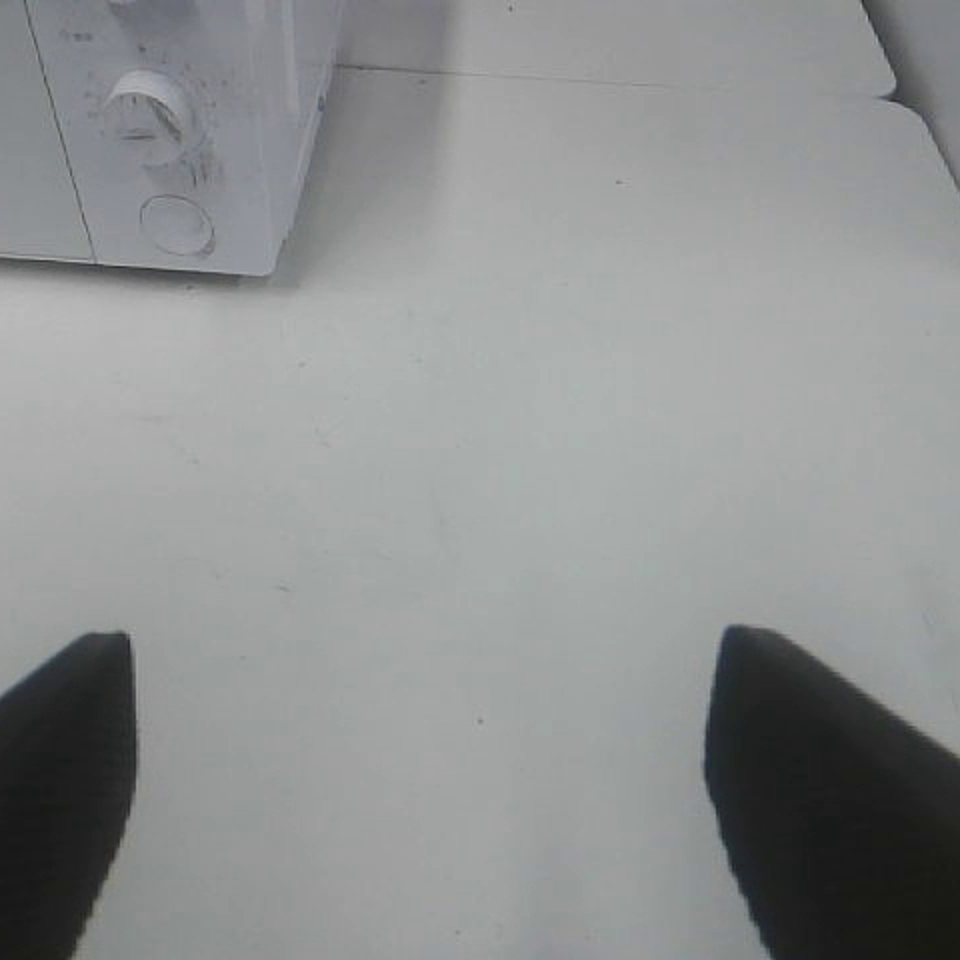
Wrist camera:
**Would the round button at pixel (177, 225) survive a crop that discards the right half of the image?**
Yes

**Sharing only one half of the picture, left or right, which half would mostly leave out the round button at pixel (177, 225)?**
Right

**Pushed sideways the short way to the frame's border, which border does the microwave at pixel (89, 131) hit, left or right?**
Left

